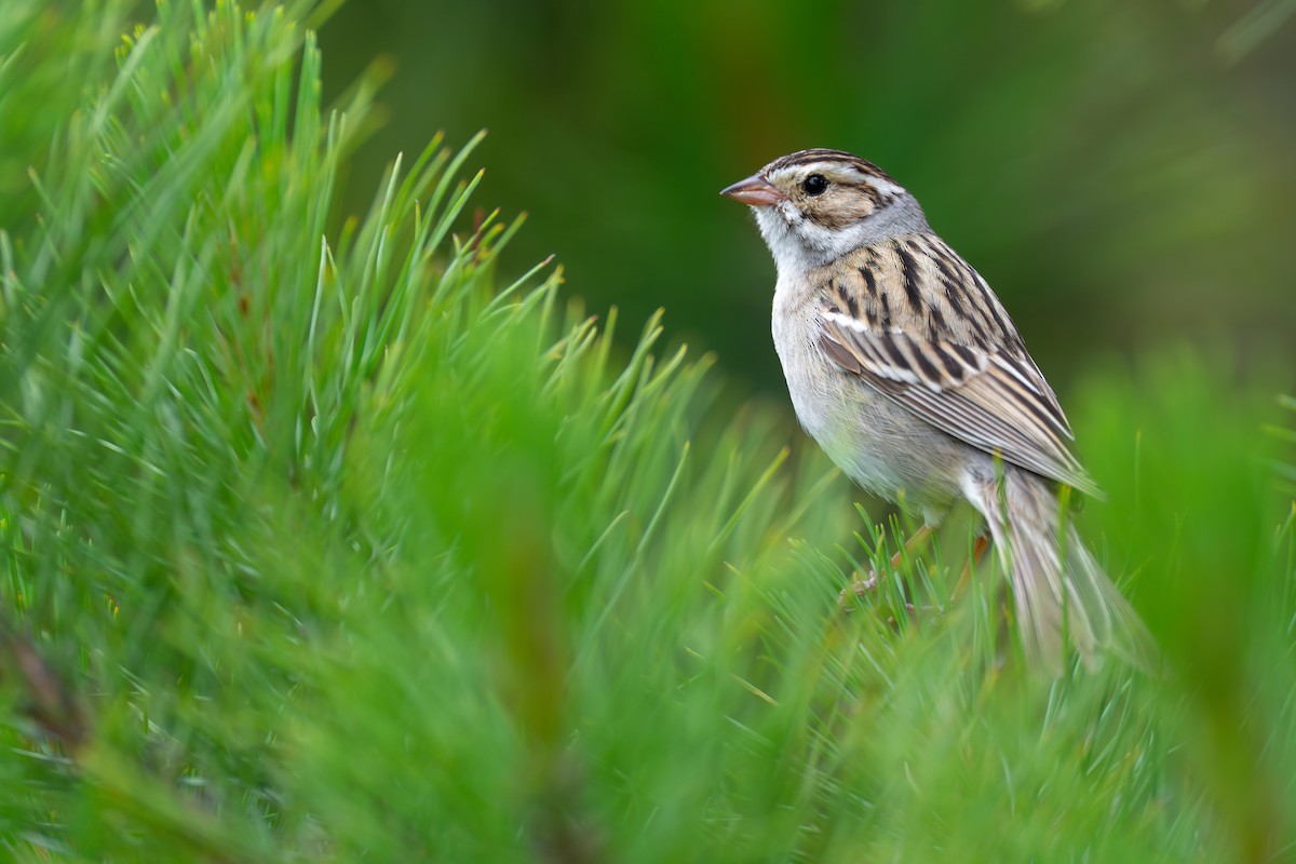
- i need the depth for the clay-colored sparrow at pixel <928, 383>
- Around 384 mm
